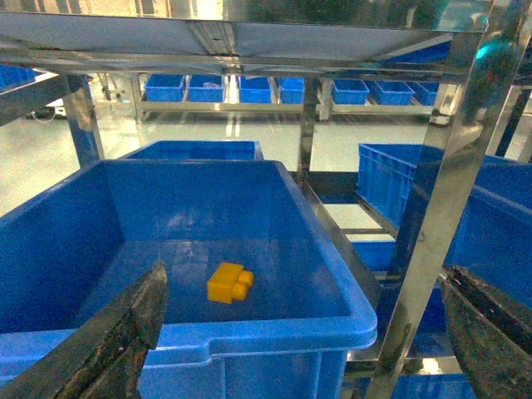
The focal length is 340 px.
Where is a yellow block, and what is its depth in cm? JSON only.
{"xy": [230, 282], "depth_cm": 50.7}
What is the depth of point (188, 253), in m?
0.65
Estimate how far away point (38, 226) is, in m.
0.42
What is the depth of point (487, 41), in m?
0.25
